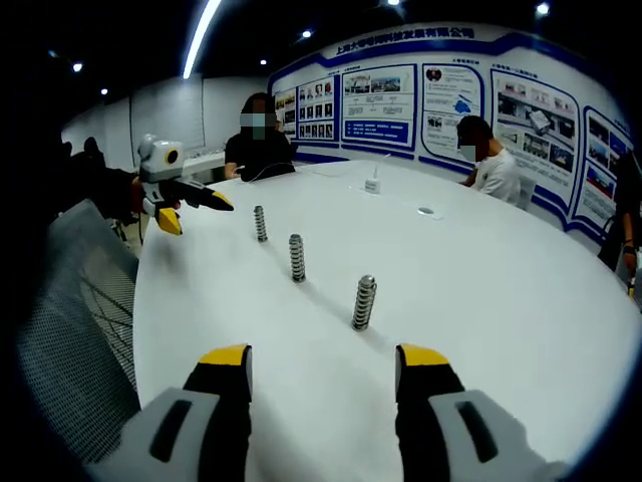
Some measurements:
How far into the scene is the surface at (173, 318), counting from the camera? 18.2 centimeters
From this vantage point, how far off is the surface at (211, 138)? 353.4 centimeters
What is the direct line distance between the surface at (209, 347) and the surface at (420, 124)? 242.3 centimeters
How much distance separates the camera from the surface at (209, 347)? 16.0 centimeters
Range to the surface at (384, 329)? 18.7 centimeters
